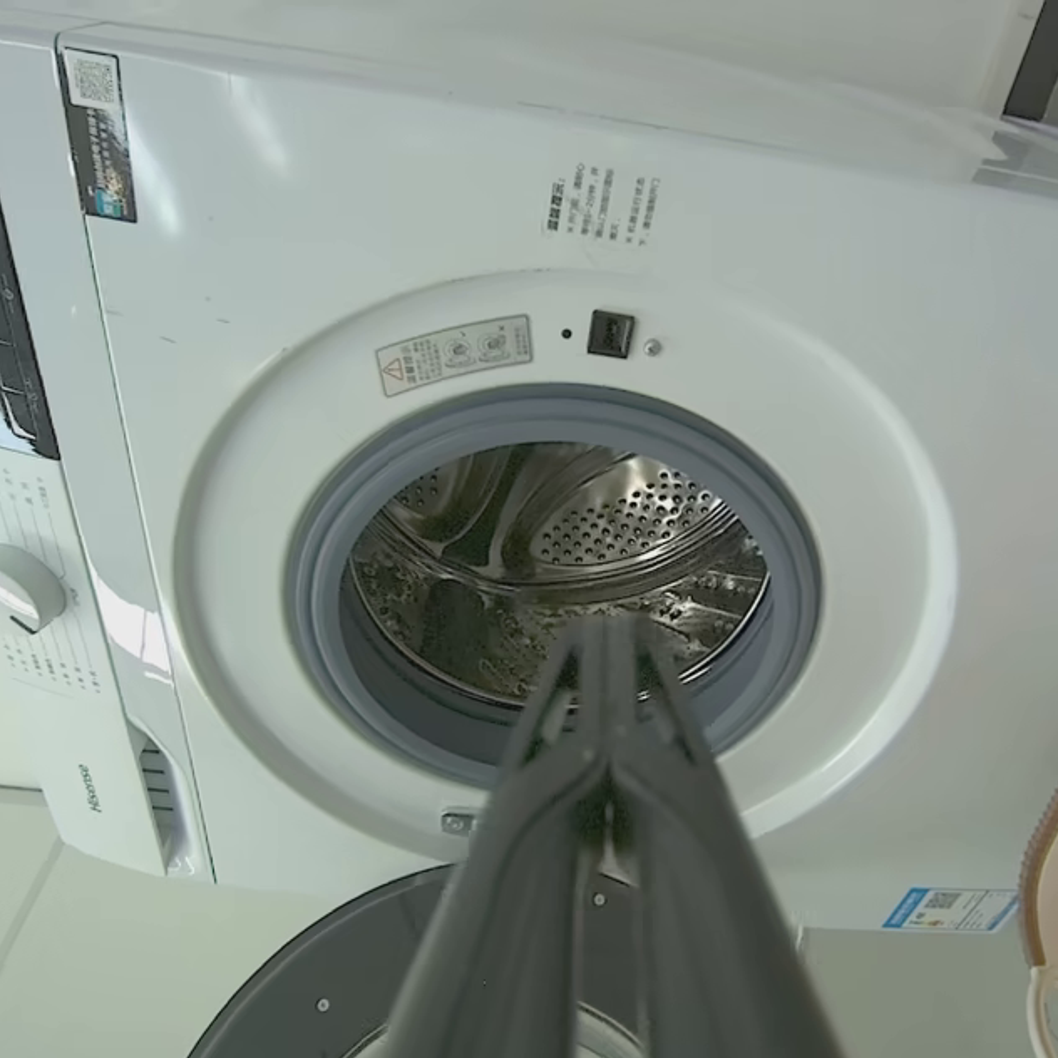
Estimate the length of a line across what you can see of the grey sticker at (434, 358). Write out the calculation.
Actual span ≈ 8.0 cm
Endpoints: (379, 372), (529, 335)
Span in pixels = √((529 − 379)² + (372 − 335)²) = 154 px
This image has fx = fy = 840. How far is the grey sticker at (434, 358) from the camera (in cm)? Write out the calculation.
Depth = focal length × actual span / span in pixels = 840 × 8.0 / 154 = 43.6 cm
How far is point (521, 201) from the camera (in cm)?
36.4
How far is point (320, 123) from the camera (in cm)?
34.2
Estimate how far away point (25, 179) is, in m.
0.355
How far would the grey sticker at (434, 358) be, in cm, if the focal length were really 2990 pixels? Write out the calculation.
Depth = focal length × actual span / span in pixels = 2990 × 8.0 / 154 = 155.3 cm
